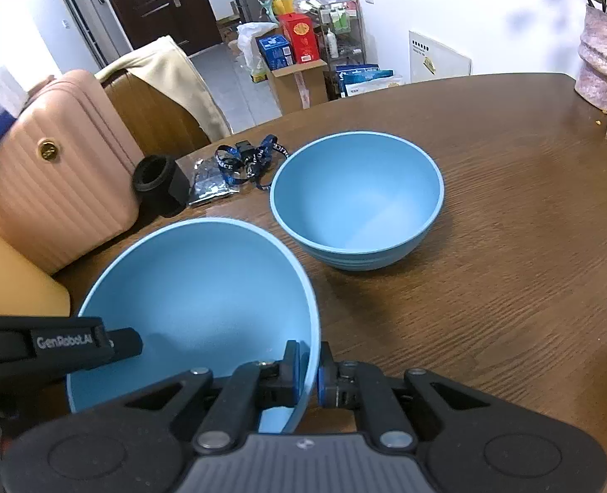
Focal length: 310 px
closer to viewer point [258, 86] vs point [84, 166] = point [84, 166]
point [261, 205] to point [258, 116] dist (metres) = 1.85
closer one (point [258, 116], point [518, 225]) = point [518, 225]
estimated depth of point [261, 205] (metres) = 0.36
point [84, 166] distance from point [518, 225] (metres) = 0.48
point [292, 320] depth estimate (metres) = 0.16
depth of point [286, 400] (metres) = 0.09
